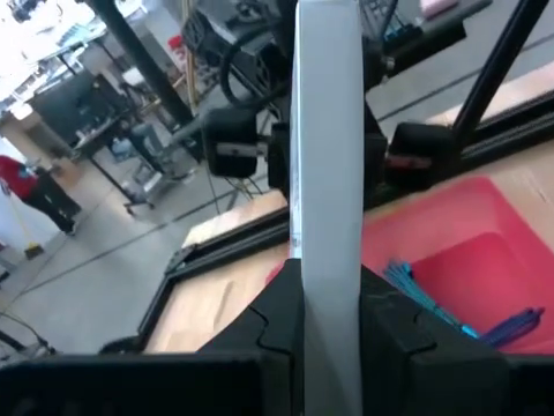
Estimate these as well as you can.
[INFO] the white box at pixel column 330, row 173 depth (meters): 0.08
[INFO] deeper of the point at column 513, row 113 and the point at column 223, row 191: point at column 223, row 191
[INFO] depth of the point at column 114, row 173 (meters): 4.55
